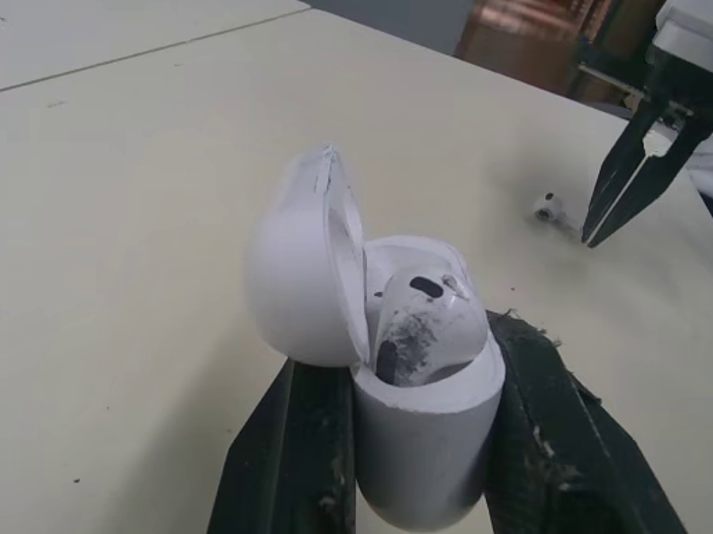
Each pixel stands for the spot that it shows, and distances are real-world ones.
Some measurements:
dist point <457, 378> to point <474, 385>: 2 millimetres
point <310, 378> distance from viewpoint: 67 millimetres
distance from camera to point <457, 378>: 66 millimetres
range point <310, 378> to point <362, 329>: 9 millimetres
